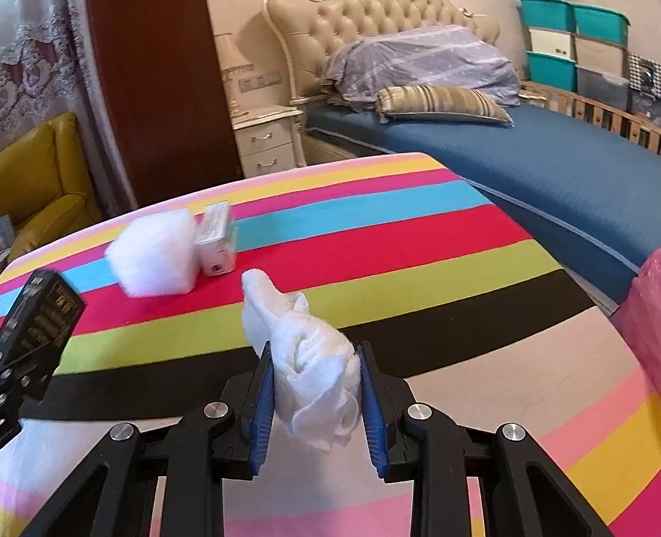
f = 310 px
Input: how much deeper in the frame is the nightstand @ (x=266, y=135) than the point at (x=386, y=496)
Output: 1355 millimeters
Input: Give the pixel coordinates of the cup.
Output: The camera can't see the cup from here.
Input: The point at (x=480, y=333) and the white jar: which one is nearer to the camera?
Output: I can't see the white jar here.
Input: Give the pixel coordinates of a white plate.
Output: I can't spot any white plate.
